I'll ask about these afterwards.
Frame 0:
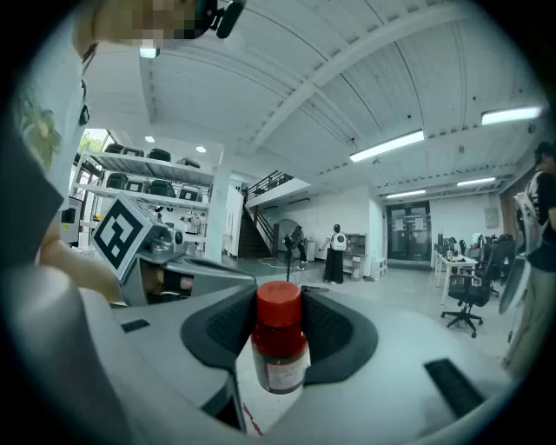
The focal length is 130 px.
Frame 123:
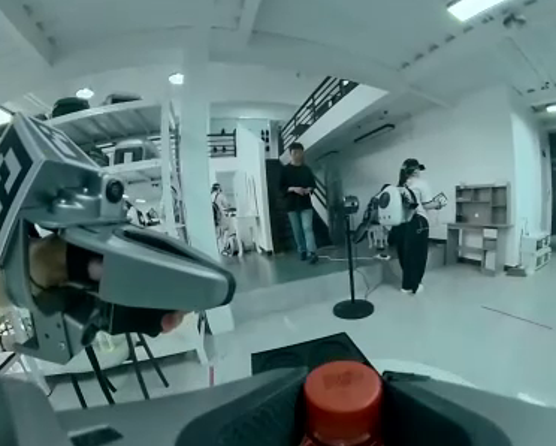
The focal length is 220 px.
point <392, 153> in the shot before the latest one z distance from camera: 207 centimetres
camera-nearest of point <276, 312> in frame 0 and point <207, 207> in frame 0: Point <276, 312> in frame 0
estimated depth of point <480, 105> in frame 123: 246 centimetres
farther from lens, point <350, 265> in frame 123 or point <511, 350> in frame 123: Point <350, 265> in frame 123
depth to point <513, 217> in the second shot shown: 209 centimetres
